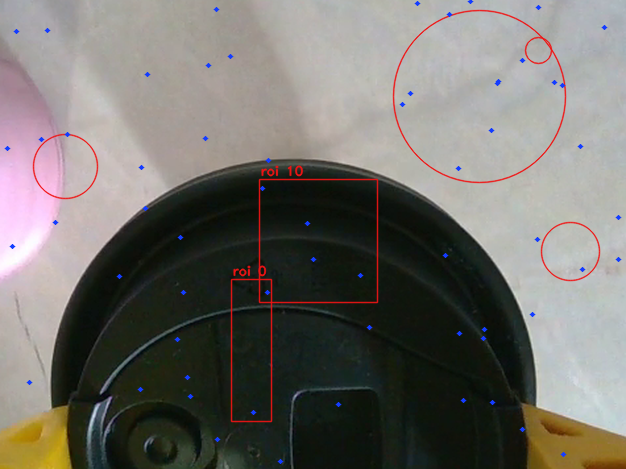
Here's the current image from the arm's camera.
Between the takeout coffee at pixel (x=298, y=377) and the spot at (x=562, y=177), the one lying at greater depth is the spot at (x=562, y=177).
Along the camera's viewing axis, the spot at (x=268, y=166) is 0.093 m out.
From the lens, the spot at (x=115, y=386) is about 0.080 m away.
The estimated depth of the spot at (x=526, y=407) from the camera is 0.088 m.
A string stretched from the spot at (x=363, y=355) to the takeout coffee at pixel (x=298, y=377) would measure 0.011 m.
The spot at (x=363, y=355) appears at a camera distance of 0.080 m.
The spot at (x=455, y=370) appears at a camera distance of 0.080 m.
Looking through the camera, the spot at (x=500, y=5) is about 0.203 m away.
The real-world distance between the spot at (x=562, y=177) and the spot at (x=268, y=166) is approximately 0.162 m.
